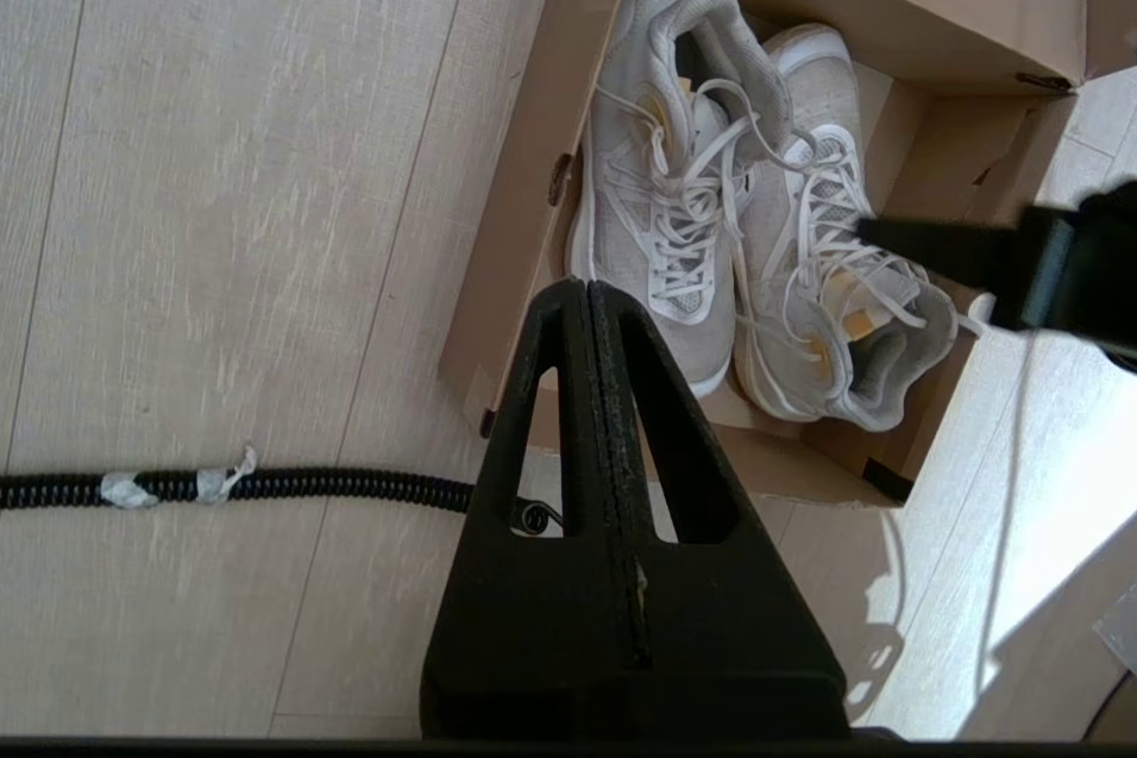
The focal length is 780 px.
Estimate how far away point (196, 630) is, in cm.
55.8
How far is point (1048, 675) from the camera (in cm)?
88.1
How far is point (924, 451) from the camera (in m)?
0.53
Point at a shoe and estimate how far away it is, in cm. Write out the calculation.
Pixel: (847, 327)
Edges: (846, 49), (846, 419)
Size in pixels = 419 - 49 = 370 px
Actual size ~ 25.0 cm
Depth = focal length * actual size / size in pixels = 780 * 25.0 / 370 = 52.7 cm
